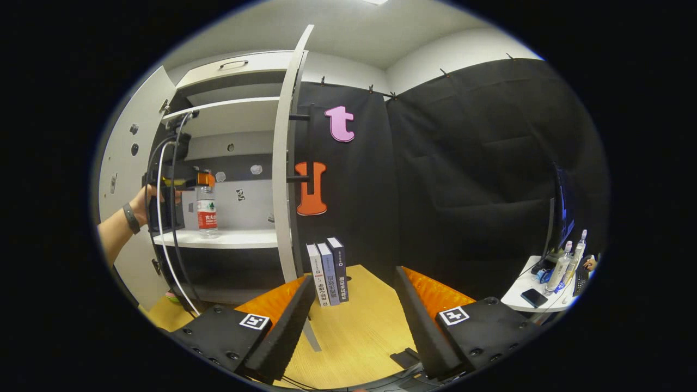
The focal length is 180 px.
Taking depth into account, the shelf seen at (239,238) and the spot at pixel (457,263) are 1046 millimetres apart.
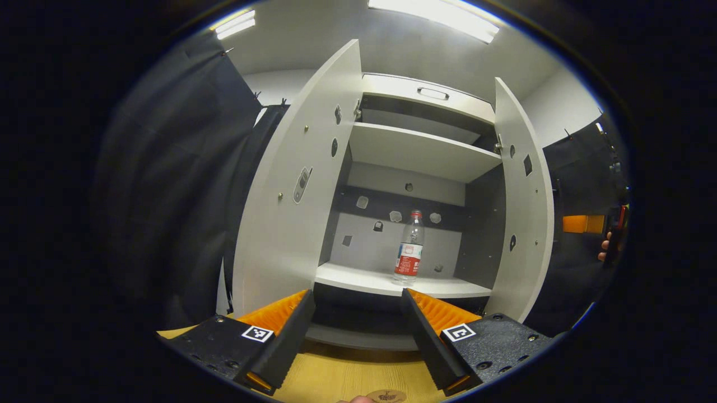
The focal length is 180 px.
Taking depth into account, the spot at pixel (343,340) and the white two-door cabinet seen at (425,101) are 845 millimetres apart.
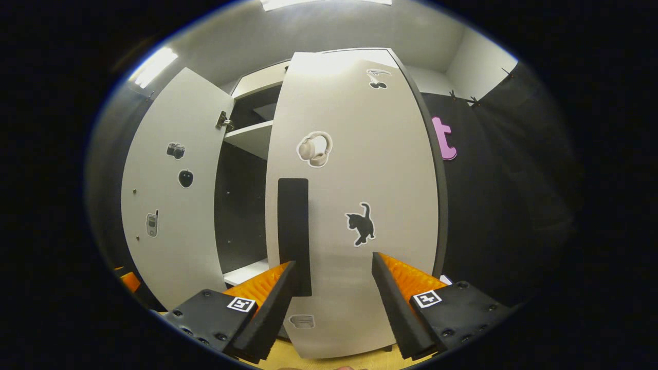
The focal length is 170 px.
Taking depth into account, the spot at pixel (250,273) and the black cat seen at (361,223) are 426 millimetres apart.
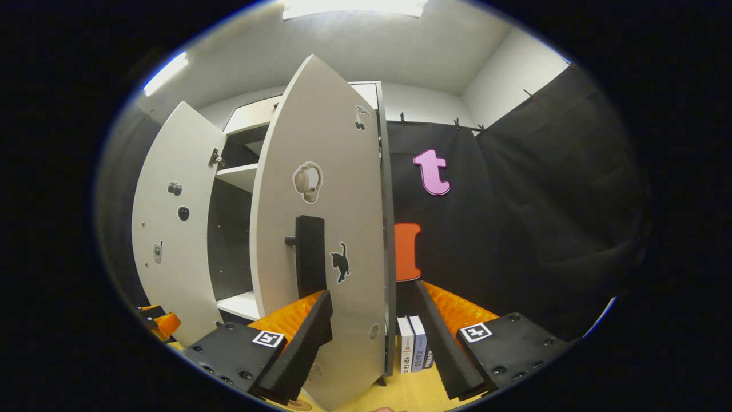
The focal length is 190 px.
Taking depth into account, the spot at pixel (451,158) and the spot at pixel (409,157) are 234 millimetres apart.
